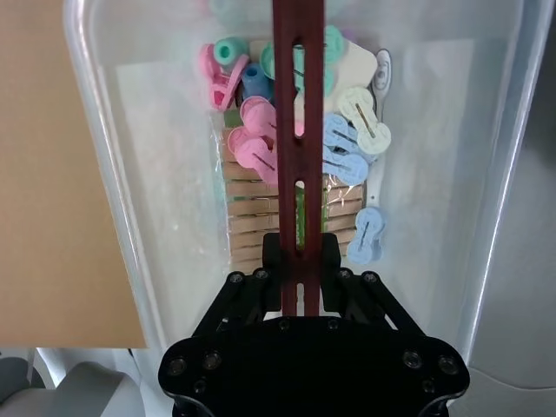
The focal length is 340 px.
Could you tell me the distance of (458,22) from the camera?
253 millimetres

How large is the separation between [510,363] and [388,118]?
3.787ft

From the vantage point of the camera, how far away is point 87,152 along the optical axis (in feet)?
1.205

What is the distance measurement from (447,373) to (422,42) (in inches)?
9.89

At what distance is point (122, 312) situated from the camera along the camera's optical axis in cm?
45.7

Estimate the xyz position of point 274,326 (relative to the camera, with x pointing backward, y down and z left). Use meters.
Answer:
(-0.121, 0.042, 0.000)

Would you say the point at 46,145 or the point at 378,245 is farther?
the point at 46,145

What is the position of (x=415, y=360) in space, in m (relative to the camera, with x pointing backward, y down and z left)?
(-0.108, 0.048, -0.044)

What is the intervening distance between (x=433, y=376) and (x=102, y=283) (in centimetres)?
43.6

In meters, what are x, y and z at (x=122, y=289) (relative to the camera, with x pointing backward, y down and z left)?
(-0.443, 0.105, 0.201)

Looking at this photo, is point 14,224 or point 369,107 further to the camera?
point 14,224

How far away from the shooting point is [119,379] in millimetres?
537

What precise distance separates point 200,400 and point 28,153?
1.278ft

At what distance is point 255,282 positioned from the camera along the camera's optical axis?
0.151 metres

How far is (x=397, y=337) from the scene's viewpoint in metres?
0.116

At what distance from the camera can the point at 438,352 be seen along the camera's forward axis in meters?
0.110

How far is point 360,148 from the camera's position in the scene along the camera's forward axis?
26.7cm

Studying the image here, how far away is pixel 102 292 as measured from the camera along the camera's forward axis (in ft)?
1.460

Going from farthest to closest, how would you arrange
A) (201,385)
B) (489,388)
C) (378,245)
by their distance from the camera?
(489,388), (378,245), (201,385)

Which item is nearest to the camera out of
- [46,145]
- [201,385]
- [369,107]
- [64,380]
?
[201,385]

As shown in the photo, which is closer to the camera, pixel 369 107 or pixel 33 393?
pixel 369 107

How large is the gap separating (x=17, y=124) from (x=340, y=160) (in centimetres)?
34.1

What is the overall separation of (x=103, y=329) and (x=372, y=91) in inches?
18.01
